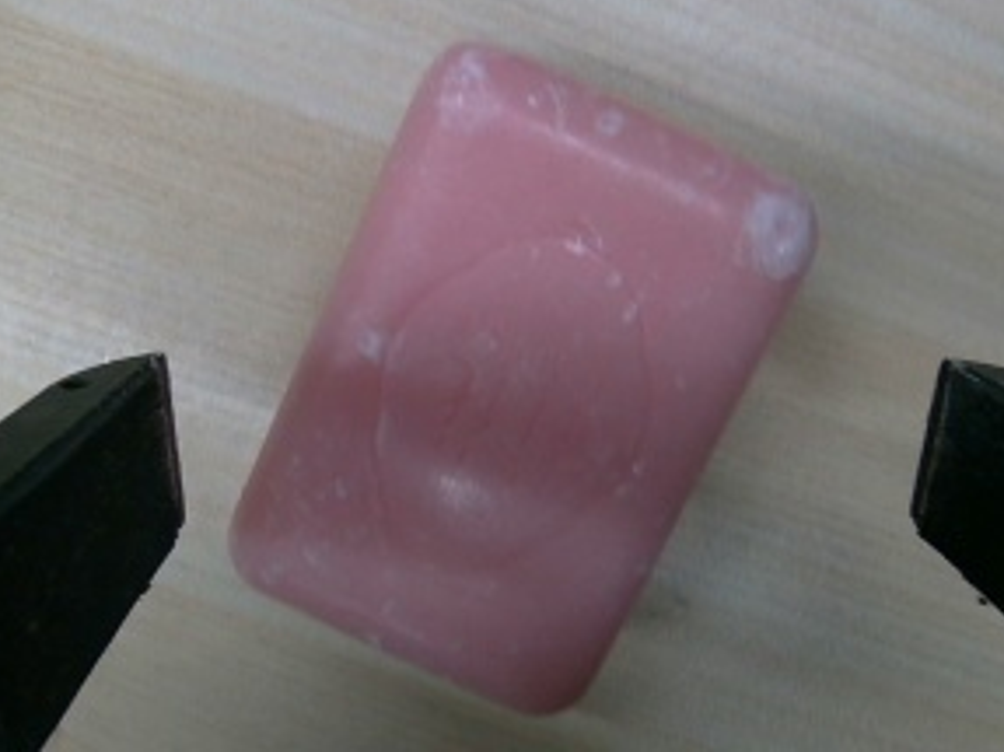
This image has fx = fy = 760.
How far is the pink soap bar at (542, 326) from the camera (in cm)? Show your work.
True span ≈ 7.6 cm
Opposite edges: (391, 651), (643, 112)
Apparent span = √((643 − 391)² + (651 − 112)²) = 595 px
Depth = focal length × true span ÷ apparent span = 760 × 7.6 ÷ 595 = 9.7 cm
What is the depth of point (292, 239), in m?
0.123
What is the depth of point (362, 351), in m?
0.094
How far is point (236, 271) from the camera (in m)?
0.124
